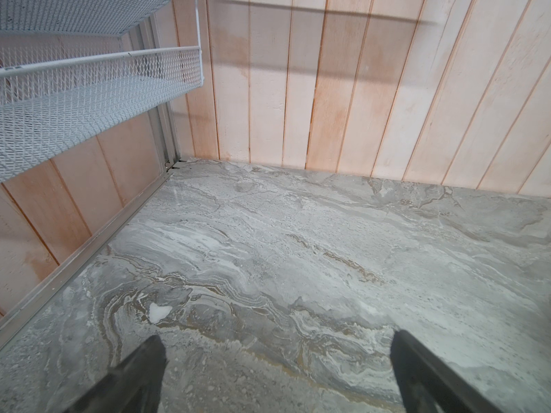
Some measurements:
**Seen from the camera, which is farther off, pixel (x=159, y=257) or pixel (x=142, y=337)?**
pixel (x=159, y=257)

**Distance of pixel (x=478, y=113) from the lens? Measure in millimeters. A rough figure will do.**
393

**Give me the range from the camera to pixel (x=496, y=323). Measure in millimeters. A rough figure will do.**
220

**what is distance of pixel (x=241, y=107) to the camera
Measure in millimeters. A rough figure will do.**
422

**Please report how much more distance separates the camera from pixel (x=326, y=19) than from pixel (x=81, y=256). Measure in millimeters. A rough figure will do.**
79

